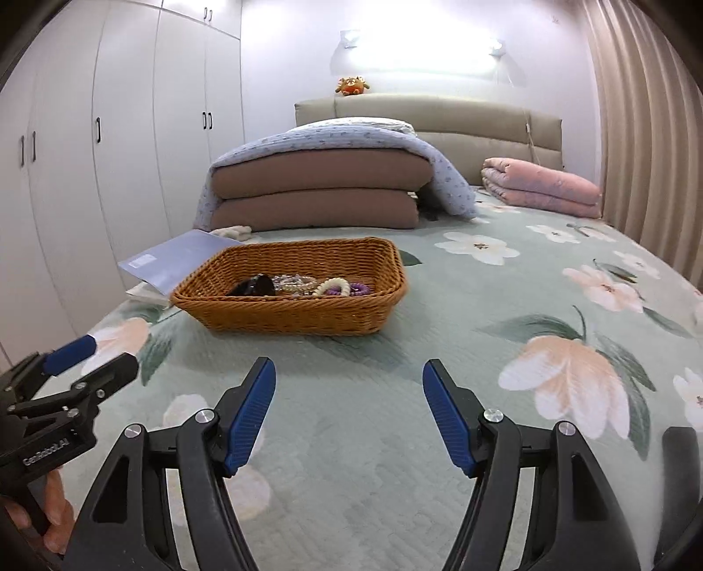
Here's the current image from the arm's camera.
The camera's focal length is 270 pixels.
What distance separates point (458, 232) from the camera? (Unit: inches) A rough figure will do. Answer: Roughly 25 in.
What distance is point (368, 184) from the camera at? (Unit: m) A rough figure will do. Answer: Around 0.67 m.
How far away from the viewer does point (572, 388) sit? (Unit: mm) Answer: 194 mm from the camera.
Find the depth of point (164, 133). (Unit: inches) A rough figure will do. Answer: I'd estimate 40 in.
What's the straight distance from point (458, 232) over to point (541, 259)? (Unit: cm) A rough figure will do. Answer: I'd say 23 cm.
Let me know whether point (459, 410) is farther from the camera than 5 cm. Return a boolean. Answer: True
